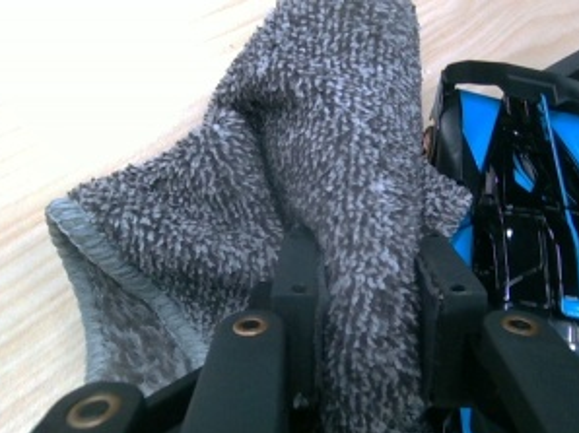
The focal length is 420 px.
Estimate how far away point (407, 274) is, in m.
0.081
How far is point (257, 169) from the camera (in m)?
0.106
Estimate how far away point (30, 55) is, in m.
0.165
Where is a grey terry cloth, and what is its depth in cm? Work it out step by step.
Pixel: (298, 154)
Endpoints: (51, 232), (453, 232)
Size in pixels = 453 - 51 = 402 px
True size ≈ 9.5 cm
Distance from the camera = focal length × true size / size in pixels = 420 × 9.5 / 402 = 9.9 cm
